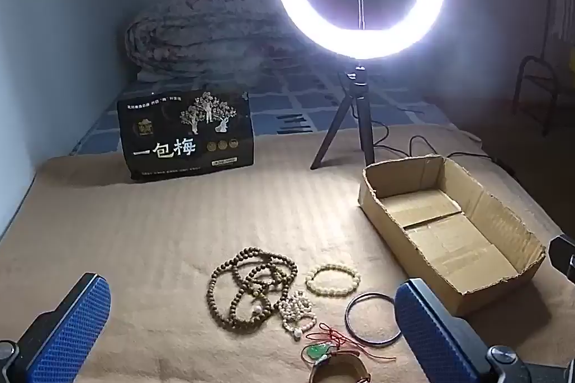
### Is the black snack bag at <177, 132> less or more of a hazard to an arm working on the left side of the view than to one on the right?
more

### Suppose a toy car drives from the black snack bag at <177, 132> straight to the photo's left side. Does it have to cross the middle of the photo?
no

